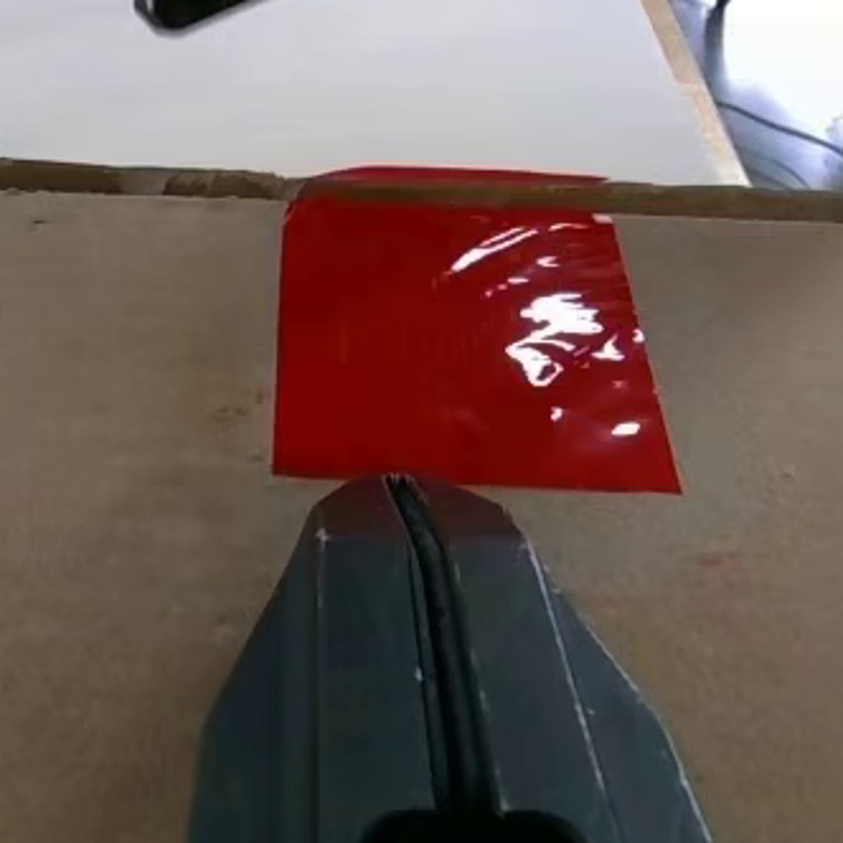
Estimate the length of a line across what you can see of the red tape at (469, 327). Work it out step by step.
Real size: about 4.4 cm
Edges: (280, 318), (643, 336)
Size in the image = sqrt((643 - 280)^2 + (336 - 318)^2) = 363 px
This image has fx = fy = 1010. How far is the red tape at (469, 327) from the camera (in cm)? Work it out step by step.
Distance = focal length * real size / size in the image = 1010 * 4.4 / 363 = 12.2 cm
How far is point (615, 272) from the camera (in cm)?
13.0
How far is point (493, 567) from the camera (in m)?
0.07
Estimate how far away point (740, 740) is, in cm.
9.0
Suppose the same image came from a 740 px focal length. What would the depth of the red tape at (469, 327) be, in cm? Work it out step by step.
Distance = focal length * real size / size in the image = 740 * 4.4 / 363 = 9.0 cm
